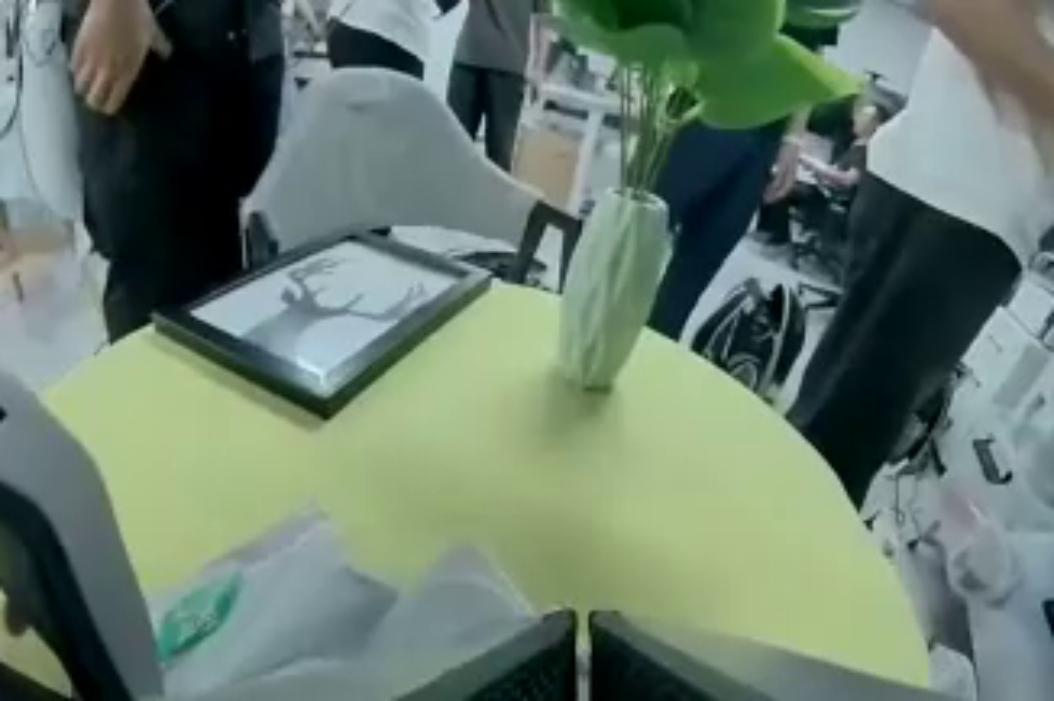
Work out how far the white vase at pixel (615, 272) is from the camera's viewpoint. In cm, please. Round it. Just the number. 27
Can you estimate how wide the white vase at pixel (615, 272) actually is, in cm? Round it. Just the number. 5
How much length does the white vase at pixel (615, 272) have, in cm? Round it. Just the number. 12
